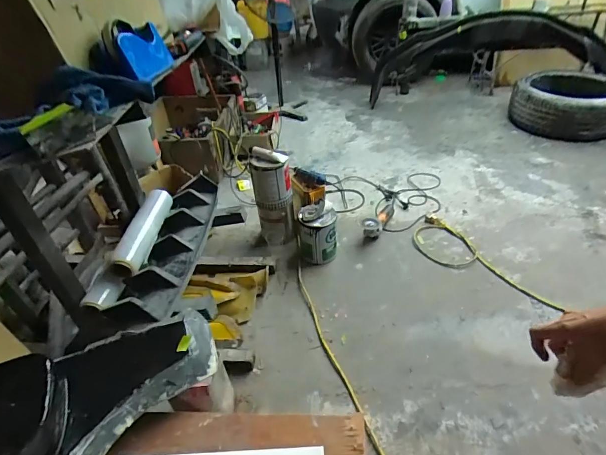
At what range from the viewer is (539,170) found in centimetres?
215.6

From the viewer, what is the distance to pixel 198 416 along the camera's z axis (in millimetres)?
738

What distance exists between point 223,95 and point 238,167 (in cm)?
58.7

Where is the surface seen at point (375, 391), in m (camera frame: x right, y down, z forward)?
(0.234, 0.527, 1.189)

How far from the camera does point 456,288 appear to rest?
1492mm

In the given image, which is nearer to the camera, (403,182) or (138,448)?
(138,448)

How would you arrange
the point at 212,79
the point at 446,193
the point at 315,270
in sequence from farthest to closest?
the point at 212,79 → the point at 446,193 → the point at 315,270

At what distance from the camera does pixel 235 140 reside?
233.9 cm

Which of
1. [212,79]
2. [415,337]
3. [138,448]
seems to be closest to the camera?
[138,448]

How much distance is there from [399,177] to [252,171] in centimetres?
102.3

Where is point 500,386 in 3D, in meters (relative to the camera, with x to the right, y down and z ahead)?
(0.625, 0.504, 1.160)

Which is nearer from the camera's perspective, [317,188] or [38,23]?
[38,23]

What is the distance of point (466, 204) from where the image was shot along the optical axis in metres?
1.944

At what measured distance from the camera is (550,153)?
2.285 metres

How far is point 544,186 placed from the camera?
2023 millimetres

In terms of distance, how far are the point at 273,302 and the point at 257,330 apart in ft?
0.444

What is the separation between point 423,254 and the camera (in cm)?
169.4

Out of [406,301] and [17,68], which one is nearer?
[17,68]

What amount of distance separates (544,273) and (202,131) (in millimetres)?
1939

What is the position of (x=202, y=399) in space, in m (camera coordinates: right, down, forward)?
(-0.278, 0.475, 1.043)

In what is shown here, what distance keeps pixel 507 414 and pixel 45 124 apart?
1326 mm

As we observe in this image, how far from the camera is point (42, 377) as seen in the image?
621 millimetres

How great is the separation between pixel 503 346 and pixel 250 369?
34.46 inches
